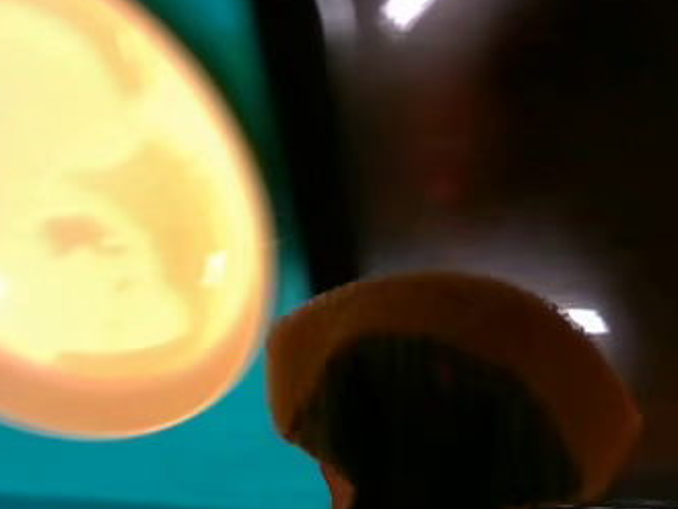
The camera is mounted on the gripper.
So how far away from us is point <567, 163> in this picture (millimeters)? ~197mm.
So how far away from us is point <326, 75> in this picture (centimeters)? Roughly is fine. ~21cm.
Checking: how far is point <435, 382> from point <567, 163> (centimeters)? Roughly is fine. ~13cm.
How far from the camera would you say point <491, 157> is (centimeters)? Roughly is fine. ~20cm.
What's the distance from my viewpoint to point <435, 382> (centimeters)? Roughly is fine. ~9cm.
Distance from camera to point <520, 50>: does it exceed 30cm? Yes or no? No.
